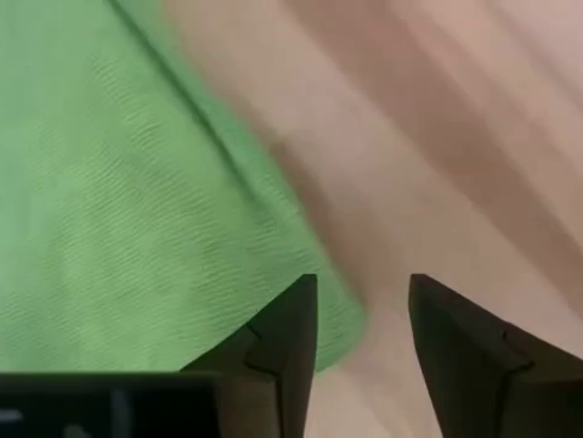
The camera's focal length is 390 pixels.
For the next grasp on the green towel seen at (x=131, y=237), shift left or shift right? Left
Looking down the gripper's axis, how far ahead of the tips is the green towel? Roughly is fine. About 5 cm
